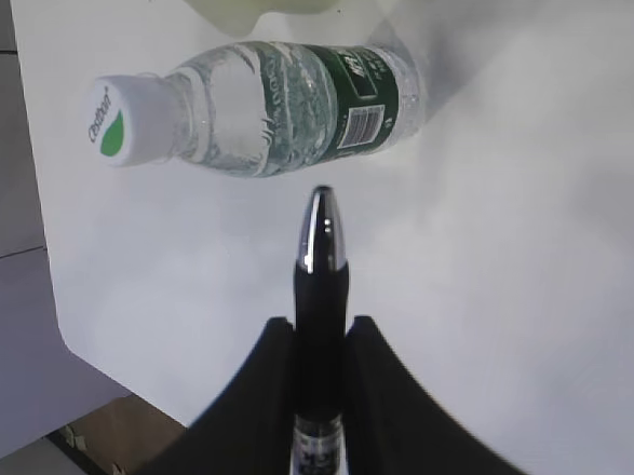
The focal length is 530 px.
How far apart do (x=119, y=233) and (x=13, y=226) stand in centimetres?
76.0

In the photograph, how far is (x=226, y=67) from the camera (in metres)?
0.20

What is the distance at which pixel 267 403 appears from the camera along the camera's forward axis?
8.2 centimetres

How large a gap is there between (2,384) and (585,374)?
1.27 m

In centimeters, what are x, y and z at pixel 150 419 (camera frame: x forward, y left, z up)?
(250.4, 76.9, -84.1)

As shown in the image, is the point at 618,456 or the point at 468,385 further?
the point at 468,385

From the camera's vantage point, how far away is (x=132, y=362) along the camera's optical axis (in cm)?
61.1

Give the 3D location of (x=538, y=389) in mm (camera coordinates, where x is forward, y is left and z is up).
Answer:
(296, -122, -84)

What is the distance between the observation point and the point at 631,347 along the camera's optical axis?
0.26 metres

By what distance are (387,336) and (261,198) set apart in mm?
140

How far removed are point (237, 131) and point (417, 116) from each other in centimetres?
13.2

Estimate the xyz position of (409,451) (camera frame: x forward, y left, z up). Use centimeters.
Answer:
(6.9, -1.2, -2.7)

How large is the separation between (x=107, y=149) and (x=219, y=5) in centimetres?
16.0

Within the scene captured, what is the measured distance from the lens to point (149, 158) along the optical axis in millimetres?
185

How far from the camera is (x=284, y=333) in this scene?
0.10 meters

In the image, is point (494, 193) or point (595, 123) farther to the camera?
point (494, 193)

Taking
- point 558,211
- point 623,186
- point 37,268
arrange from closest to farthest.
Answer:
point 623,186, point 558,211, point 37,268

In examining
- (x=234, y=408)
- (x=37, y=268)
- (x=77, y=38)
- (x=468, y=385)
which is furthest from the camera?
(x=37, y=268)

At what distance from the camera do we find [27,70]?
60.9 cm

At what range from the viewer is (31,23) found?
57.5 cm

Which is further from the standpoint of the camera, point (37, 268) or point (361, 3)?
point (37, 268)

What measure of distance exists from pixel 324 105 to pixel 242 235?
8.64 inches

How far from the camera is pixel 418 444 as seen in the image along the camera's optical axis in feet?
0.23
